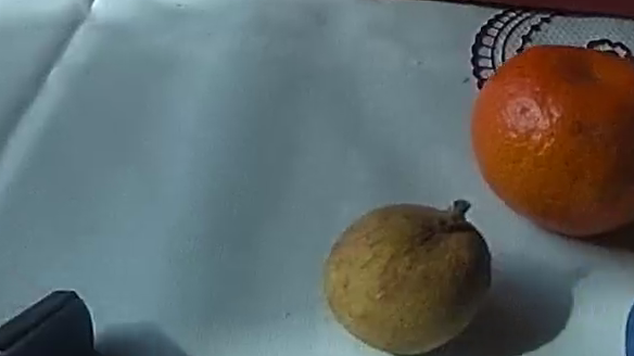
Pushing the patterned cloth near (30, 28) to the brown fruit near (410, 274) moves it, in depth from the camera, closer
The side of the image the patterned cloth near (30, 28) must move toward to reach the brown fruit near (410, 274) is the right.
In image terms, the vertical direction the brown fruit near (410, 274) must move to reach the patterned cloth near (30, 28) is up.
